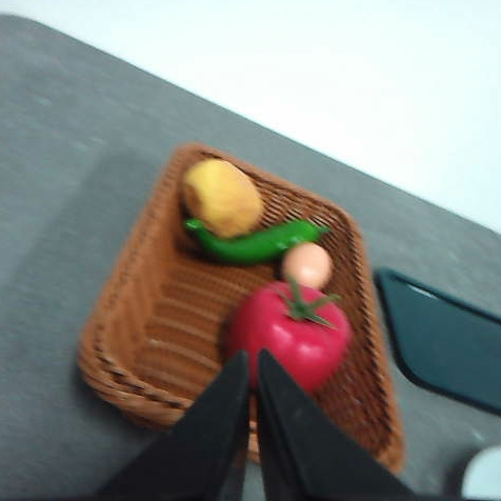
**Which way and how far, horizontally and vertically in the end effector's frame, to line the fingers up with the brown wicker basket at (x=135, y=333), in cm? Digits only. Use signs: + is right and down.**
-7.9, +9.1

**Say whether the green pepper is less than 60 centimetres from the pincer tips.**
yes

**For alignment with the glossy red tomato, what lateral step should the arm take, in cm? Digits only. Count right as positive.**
+2.0

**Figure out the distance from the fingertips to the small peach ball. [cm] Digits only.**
29.6

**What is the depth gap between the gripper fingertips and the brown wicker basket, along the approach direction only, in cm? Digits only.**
17.0

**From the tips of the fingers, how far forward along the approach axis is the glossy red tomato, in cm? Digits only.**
15.5

